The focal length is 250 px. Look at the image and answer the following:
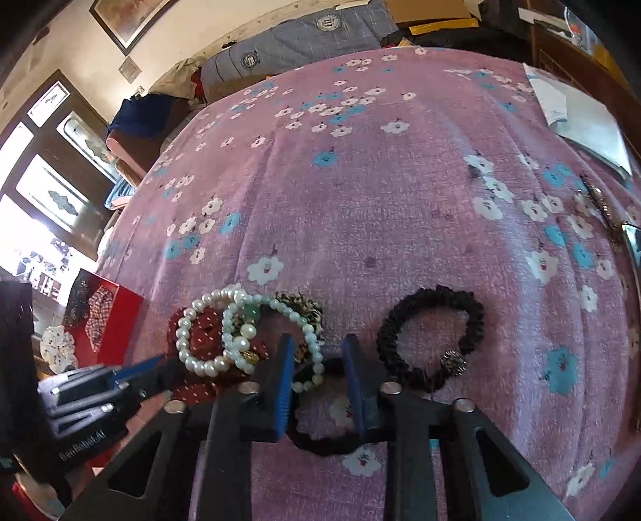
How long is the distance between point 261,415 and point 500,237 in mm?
157

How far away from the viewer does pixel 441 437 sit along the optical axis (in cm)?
6.1

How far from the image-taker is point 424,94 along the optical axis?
207 millimetres

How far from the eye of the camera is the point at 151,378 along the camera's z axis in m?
0.123

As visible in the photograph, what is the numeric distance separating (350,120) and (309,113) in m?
0.070

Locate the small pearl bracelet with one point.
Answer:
(308, 332)

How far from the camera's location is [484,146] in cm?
15.1

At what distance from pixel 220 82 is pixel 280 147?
5.594 feet

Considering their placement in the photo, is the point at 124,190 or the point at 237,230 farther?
the point at 124,190

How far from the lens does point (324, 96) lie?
0.273 metres

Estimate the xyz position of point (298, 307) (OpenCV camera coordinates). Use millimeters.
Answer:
(-11, 18, 143)

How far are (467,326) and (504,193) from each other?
0.104 meters

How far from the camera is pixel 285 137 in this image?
9.89 inches

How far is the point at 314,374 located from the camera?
0.121m

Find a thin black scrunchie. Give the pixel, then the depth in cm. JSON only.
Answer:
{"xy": [436, 292], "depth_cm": 12.1}

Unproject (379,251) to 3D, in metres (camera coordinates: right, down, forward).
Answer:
(0.039, -0.016, 0.149)

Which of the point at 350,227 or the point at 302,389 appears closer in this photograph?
the point at 302,389

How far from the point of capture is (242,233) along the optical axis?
0.202m

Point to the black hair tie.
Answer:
[320, 445]

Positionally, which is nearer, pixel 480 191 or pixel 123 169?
pixel 480 191
